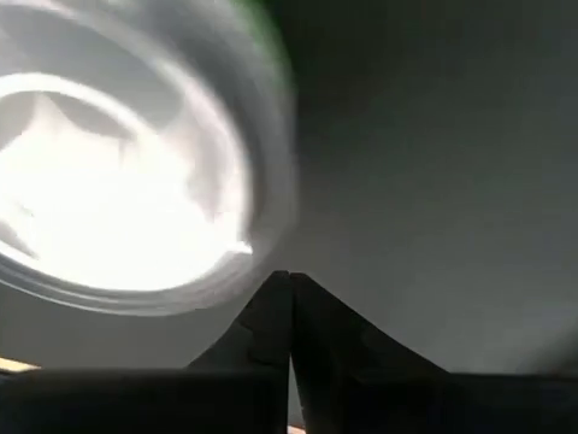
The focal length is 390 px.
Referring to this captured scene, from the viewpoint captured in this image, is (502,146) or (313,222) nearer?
(502,146)

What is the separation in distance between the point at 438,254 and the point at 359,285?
0.030 m

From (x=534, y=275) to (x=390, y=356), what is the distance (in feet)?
0.338

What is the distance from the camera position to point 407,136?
0.104m

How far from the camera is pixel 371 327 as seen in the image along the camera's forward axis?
75mm

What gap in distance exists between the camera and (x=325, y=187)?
0.116 m

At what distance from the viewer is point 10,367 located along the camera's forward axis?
0.682 feet

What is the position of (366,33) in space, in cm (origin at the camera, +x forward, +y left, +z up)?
(8.7, -1.7, 4.0)

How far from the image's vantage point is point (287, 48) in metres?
0.089

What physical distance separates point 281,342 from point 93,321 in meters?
0.139

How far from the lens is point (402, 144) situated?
106 mm

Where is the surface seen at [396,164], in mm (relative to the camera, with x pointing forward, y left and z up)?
(110, -29, 14)

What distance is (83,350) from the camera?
0.190 metres

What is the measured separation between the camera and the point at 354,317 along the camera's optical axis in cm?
7.9

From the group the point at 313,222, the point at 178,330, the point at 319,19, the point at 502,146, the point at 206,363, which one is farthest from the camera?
the point at 178,330

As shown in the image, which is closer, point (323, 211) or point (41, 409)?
point (41, 409)

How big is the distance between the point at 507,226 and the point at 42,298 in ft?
0.590

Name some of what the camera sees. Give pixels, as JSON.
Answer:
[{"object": "shiny lid", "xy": [84, 157]}]
